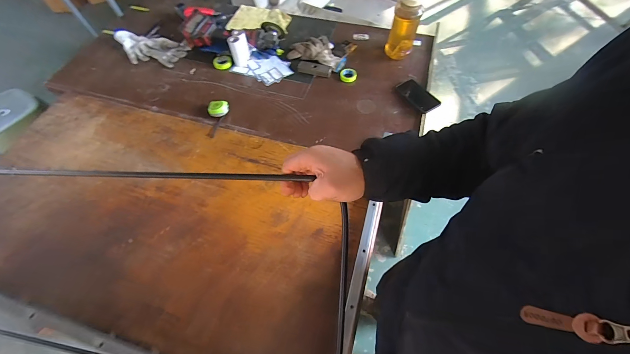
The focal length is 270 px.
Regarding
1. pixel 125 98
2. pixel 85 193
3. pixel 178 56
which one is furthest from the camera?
pixel 178 56

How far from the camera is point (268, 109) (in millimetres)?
922

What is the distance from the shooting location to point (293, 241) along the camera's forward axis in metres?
0.703

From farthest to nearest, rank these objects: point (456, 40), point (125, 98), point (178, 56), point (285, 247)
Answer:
1. point (456, 40)
2. point (178, 56)
3. point (125, 98)
4. point (285, 247)

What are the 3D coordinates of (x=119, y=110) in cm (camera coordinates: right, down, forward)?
(-70.0, -23.9, 97.1)

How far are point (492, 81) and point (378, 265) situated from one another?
163.5cm

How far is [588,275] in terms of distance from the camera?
0.543 ft

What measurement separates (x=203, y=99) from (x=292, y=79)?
0.327 m

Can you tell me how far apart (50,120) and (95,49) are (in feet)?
1.385

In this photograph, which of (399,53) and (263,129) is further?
(399,53)

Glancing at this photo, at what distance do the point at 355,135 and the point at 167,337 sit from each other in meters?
0.726

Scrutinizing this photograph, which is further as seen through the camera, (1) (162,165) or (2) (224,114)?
(2) (224,114)

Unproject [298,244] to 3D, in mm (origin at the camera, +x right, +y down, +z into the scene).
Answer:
(-43, 174, 699)

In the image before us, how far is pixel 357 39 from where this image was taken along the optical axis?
1.109 metres

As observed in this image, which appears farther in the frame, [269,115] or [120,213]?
[269,115]

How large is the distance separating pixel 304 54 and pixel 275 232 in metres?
0.691

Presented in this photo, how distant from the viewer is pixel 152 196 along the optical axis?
779 mm

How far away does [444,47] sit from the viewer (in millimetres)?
2136

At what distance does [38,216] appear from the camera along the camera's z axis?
0.771 m

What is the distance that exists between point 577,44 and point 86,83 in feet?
10.096

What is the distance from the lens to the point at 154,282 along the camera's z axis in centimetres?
66.7

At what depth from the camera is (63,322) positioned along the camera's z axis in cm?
61.3

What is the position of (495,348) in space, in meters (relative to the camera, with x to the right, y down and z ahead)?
(0.129, 0.122, 0.193)
